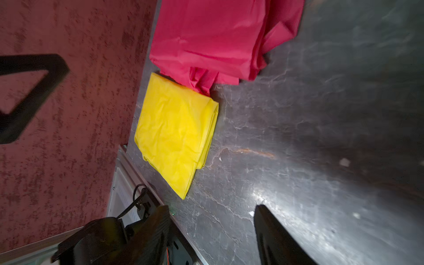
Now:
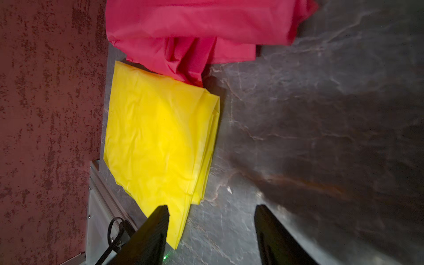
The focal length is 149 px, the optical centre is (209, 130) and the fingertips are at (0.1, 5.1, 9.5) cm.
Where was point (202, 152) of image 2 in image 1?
[206, 136]
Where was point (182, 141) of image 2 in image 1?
[194, 128]
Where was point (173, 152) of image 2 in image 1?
[188, 135]
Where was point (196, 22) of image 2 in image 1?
[207, 63]
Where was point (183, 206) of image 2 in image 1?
[191, 170]
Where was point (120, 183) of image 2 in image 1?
[146, 158]
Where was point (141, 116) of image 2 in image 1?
[168, 111]
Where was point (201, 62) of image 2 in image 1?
[210, 82]
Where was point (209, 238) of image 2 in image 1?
[205, 190]
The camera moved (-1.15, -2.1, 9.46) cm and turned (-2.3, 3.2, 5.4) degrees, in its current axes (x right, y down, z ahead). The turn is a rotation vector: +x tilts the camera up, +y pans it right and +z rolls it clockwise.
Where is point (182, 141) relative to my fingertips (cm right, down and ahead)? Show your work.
Match in image 1: (194, 128)
Lens distortion: small
With the camera's turn undone = (194, 128) rotated by (2.3, -3.2, -5.4) degrees = (185, 124)
Shift in y = 124 - 141 = -17 px
Pixels from centre = 124 - 130 = -6 px
Depth = (focal length * move down - pixels from centre * move ahead) / shift = (149 * (-2.1) - (-6) * 9.46) / (-17) = (-312.9 - (-56.76)) / (-17) = -256.14 / (-17) = 15.1 cm
Right of the camera = (x - centre x) * depth / focal length = (182 - 209) * 15.1 / 149 = -2.7 cm
Down from the camera = (y - centre y) * depth / focal length = (141 - 130) * 15.1 / 149 = 1.1 cm
From the fingertips = (right, down, depth) - fingertips = (-2.7, 1.1, 15.1) - (0.1, 5.1, 9.5) = (-2.8, -4.0, 5.6) cm
Between the fingers? no
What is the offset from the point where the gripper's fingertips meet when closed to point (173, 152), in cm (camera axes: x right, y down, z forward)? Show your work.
Match in image 1: (188, 135)
Lens distortion: small
With the camera's turn undone = (188, 135) rotated by (2.3, -3.2, -5.4) degrees = (180, 131)
Shift in y = 131 - 152 = -21 px
Pixels from centre = 131 - 130 = 1 px
Depth = (focal length * move down - pixels from centre * move ahead) / shift = (149 * (-2.1) - 1 * 9.46) / (-21) = (-312.9 - 9.46) / (-21) = -322.36 / (-21) = 15.4 cm
Right of the camera: about -3.7 cm
Down from the camera: about 2.1 cm
From the fingertips = (right, down, depth) - fingertips = (-3.7, 2.1, 15.4) - (0.1, 5.1, 9.5) = (-3.8, -3.0, 5.9) cm
Between the fingers? no
